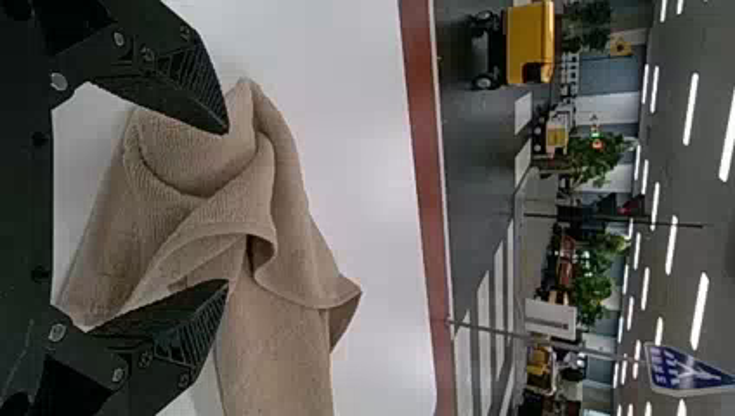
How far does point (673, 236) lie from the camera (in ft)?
23.82

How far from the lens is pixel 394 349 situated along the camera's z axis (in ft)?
2.06

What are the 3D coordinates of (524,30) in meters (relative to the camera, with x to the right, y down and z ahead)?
(1.488, -1.674, 3.539)

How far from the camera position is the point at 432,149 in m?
3.01

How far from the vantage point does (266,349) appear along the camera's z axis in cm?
35.4

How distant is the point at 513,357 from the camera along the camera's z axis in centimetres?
707.1

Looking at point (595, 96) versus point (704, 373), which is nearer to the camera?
point (704, 373)

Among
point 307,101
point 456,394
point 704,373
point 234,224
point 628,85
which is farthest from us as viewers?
point 628,85

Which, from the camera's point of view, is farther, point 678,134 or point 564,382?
point 564,382

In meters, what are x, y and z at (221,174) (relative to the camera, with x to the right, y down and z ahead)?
(-0.105, -0.023, 0.269)

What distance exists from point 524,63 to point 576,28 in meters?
11.07

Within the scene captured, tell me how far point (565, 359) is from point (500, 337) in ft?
18.70

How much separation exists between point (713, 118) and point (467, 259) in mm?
4703

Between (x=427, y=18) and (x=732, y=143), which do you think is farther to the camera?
(x=732, y=143)

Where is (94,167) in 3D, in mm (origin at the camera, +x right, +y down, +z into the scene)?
(-189, -27, 257)

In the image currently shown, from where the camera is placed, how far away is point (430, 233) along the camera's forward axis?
3.07 metres

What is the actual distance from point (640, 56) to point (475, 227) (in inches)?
462.11

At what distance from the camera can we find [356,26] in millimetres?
488

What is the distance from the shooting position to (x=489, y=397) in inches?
212.07

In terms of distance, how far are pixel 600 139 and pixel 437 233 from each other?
23.775 ft

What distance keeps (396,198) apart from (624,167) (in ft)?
45.91

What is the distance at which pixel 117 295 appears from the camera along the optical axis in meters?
0.25

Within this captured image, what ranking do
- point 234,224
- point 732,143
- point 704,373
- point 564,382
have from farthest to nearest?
point 564,382, point 732,143, point 704,373, point 234,224
